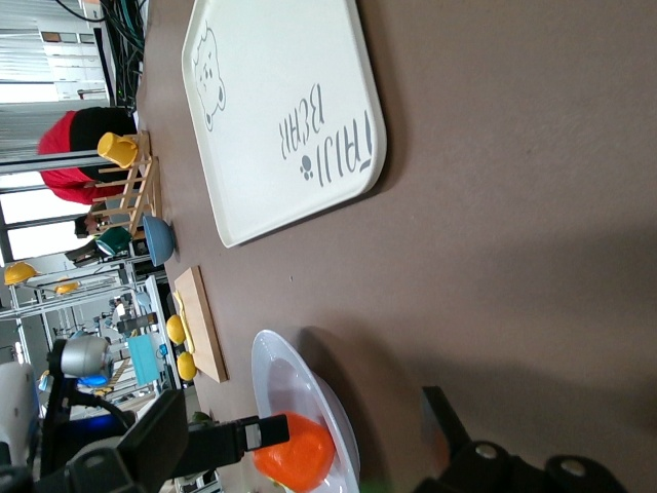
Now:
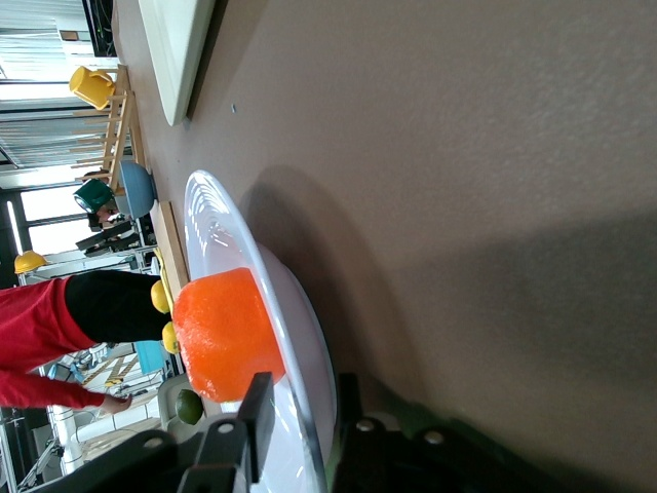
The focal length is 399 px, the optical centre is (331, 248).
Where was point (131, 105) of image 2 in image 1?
[154, 168]
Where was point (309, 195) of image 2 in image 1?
[349, 364]
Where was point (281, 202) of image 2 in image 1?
[328, 353]
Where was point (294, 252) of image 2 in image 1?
[335, 382]
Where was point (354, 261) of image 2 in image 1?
[375, 409]
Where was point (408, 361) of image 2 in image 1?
[402, 463]
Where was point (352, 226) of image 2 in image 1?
[375, 394]
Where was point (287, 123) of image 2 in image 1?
[337, 322]
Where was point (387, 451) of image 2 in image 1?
on the gripper
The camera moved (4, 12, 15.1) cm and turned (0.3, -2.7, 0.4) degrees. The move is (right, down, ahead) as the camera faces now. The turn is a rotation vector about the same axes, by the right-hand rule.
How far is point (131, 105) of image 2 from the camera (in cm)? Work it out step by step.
In image 1: (154, 168)
Lens distortion: small
Without the rotation = (154, 168) rotated by (-0.3, 2.7, -0.4) degrees = (176, 173)
Parallax in y = 173 - 105 = 68 px
Pixels from centre = 173 - 248 = -75 px
Depth = (focal length * move down - pixels from centre * move ahead) / parallax = (399 * 12 - (-75) * 15.1) / 68 = (4788 - (-1132.5)) / 68 = 5920.5 / 68 = 87.1 cm
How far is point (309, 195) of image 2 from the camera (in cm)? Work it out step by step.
In image 1: (349, 364)
Lens distortion: small
Without the rotation = (349, 364) rotated by (-0.3, 2.7, -0.4) degrees = (369, 366)
Parallax in y = 366 - 195 = 171 px
Pixels from centre = 366 - 248 = 118 px
Depth = (focal length * move down - pixels from centre * move ahead) / parallax = (399 * 12 - 118 * 15.1) / 171 = (4788 - 1781.8) / 171 = 3006.2 / 171 = 17.6 cm
